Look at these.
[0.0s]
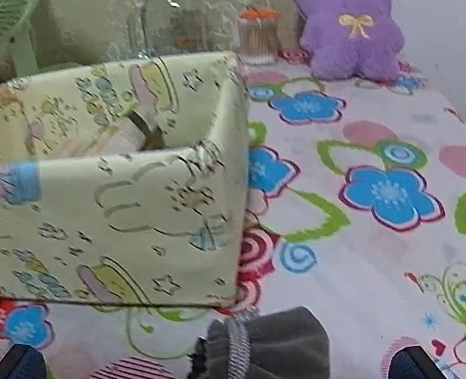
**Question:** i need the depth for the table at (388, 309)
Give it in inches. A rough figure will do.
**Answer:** 8 in

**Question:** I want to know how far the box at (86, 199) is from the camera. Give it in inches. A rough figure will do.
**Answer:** 7 in

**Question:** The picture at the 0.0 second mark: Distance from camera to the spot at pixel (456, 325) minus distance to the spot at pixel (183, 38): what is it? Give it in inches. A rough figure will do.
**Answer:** -12 in

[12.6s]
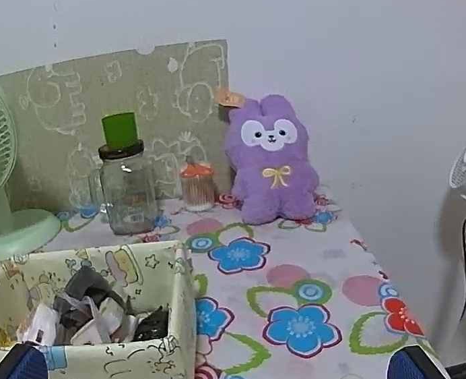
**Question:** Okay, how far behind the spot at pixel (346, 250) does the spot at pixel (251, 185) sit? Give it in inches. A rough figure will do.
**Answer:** 4 in

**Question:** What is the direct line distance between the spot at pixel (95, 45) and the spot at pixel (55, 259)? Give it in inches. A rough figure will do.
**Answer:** 17 in

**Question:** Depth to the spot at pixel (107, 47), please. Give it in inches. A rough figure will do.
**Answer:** 27 in

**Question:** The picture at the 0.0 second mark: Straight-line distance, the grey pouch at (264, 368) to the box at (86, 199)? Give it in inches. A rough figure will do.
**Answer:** 4 in

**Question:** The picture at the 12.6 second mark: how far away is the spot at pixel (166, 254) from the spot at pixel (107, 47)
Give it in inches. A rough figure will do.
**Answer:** 18 in

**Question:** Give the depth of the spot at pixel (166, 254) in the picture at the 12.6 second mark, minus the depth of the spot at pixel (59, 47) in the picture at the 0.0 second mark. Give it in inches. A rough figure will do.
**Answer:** -10 in

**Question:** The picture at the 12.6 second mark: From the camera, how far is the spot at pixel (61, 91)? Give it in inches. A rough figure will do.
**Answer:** 27 in

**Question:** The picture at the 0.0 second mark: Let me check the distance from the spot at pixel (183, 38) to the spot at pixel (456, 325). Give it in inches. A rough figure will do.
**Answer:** 18 in

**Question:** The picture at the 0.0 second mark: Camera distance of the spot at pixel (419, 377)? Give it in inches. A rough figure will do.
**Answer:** 4 in

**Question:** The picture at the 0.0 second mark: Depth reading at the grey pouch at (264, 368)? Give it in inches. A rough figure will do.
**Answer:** 6 in

